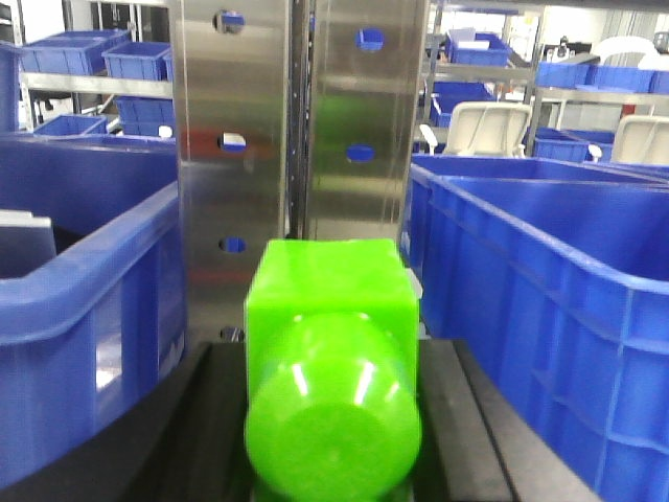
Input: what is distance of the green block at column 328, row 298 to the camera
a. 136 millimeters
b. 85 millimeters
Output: b.
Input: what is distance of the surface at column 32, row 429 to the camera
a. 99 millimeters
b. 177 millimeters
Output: b.
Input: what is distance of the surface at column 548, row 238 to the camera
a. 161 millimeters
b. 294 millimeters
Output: b.
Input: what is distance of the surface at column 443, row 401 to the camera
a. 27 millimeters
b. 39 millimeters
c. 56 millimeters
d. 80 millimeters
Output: d.
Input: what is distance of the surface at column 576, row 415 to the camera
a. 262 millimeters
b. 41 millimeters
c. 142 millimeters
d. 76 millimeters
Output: a.
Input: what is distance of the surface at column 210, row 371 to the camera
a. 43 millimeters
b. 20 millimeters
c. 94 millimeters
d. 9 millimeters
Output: c.
